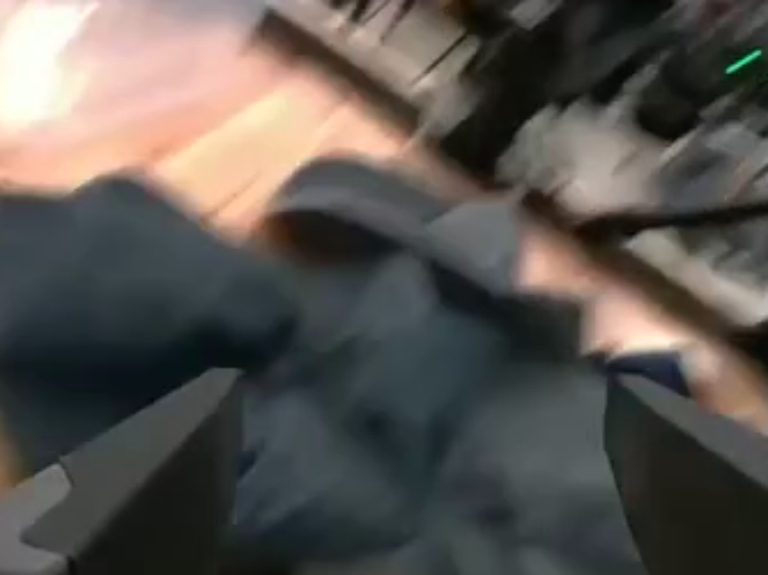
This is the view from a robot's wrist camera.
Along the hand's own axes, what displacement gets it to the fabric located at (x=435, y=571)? 1.6 centimetres to the right / 16.0 centimetres down / 15.0 centimetres forward
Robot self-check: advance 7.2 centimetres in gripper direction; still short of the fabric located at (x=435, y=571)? Yes
